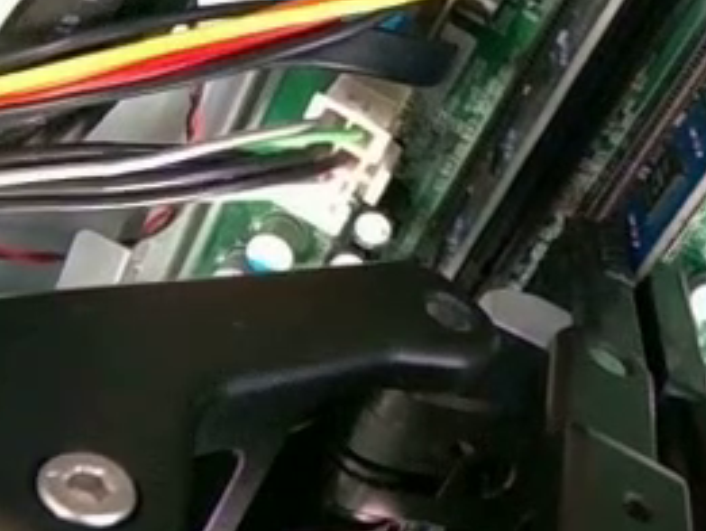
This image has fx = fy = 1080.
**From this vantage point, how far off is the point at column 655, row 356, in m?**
The camera is 0.139 m from the point at column 655, row 356.

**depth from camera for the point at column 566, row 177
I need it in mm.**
I'd say 172 mm.

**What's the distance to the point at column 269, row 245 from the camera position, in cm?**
Roughly 18.3 cm.

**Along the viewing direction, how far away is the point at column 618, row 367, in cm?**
The camera is 12.3 cm from the point at column 618, row 367.

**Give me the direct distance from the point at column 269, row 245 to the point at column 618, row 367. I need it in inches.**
Estimated: 3.0 in.

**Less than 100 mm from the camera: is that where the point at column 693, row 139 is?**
No

